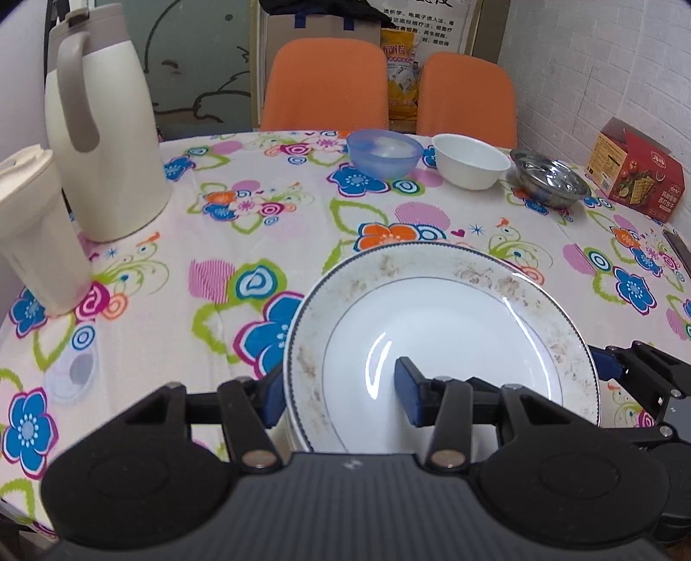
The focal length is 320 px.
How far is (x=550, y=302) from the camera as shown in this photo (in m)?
0.176

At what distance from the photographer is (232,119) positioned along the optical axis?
4.249 ft

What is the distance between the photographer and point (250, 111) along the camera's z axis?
50.54 inches

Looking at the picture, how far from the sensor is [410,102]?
1.170m

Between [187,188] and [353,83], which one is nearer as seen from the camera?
[187,188]

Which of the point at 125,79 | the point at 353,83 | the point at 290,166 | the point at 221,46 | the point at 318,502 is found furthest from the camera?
the point at 221,46

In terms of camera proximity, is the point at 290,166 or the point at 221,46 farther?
the point at 221,46

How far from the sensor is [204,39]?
97.3cm

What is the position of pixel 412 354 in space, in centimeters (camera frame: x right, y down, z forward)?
(3.0, 3.7, 17.2)

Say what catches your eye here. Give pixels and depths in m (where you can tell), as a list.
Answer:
- lidded cream cup [35,228]
- red carton [639,172]
- steel bowl [551,181]
- white bowl [471,166]: 0.360 m
- white plate [432,310]: 0.188 m
- cream thermos jug [104,129]: 0.201 m

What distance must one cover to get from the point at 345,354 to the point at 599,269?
36.1cm

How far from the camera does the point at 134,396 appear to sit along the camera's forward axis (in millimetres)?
176

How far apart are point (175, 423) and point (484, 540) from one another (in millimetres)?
77

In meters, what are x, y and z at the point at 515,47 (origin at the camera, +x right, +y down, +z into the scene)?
(0.679, -1.023, 0.960)

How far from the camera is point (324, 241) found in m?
0.305

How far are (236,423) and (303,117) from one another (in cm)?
93.2

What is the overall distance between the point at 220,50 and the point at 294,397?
1.524 meters

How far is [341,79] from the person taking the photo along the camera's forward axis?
2.565 ft
